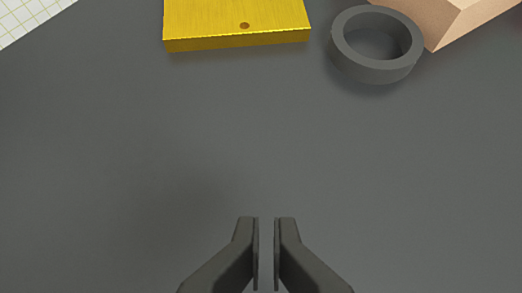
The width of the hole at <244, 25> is 1.2 centimetres.
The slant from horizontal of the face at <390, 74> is 90 deg.
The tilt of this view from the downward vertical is 28 deg.
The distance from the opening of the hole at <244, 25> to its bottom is 0.9 centimetres.
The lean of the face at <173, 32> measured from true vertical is 90 deg.
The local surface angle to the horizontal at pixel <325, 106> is 0 deg.
